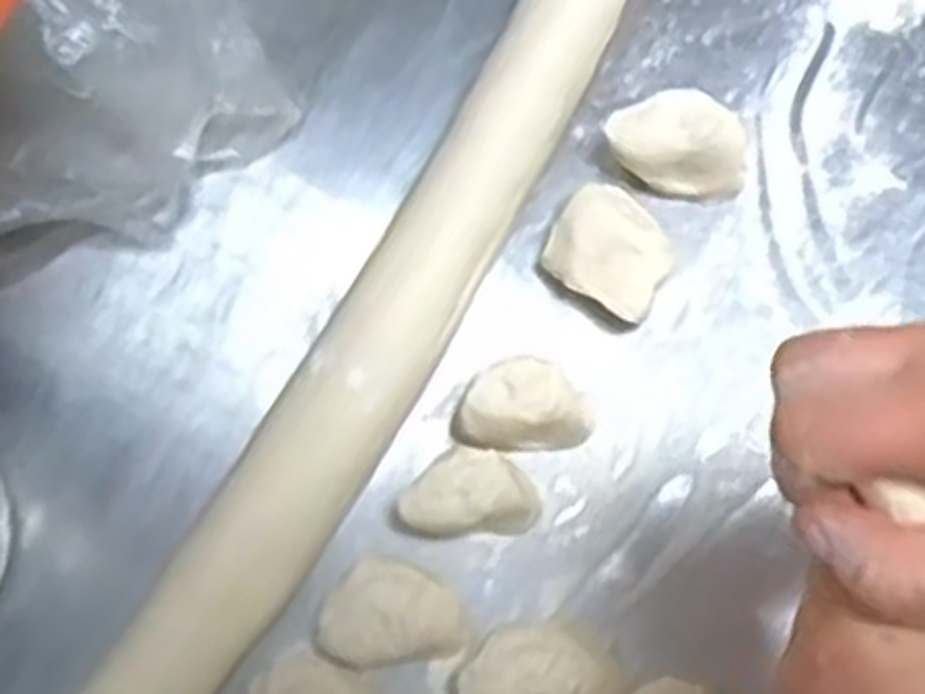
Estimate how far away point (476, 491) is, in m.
0.522
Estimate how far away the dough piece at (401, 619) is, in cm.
52.7
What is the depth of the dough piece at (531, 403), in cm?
54.6
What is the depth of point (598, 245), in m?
0.551
